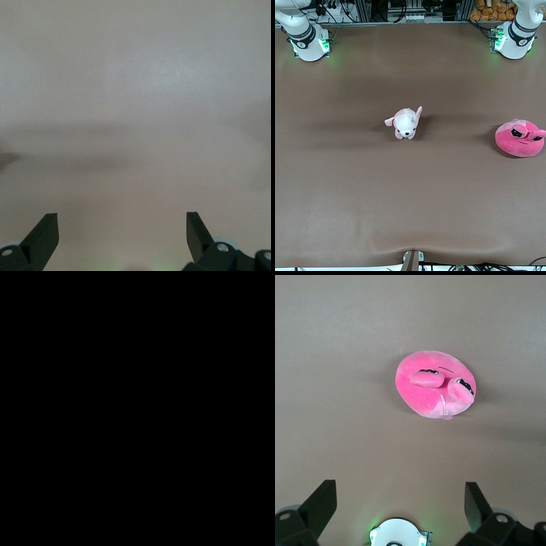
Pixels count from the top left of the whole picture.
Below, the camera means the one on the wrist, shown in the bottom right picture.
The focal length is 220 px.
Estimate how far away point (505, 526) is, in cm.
9.9
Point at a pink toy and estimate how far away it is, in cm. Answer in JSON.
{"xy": [435, 384], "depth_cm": 39.2}
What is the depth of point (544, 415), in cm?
56.3
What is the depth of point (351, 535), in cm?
72.7
